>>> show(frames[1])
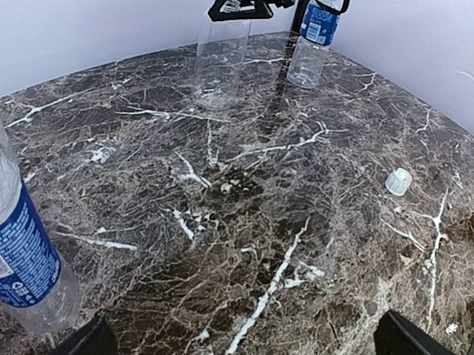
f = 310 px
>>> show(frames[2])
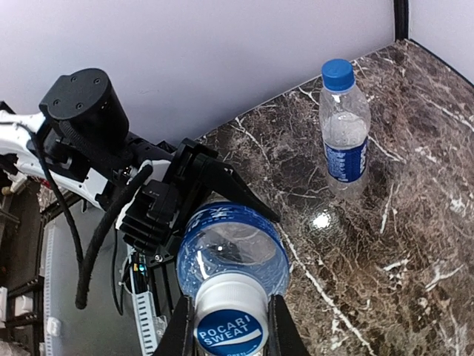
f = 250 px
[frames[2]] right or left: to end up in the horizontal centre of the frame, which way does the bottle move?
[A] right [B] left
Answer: [B]
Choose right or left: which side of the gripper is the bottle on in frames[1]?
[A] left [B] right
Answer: [A]
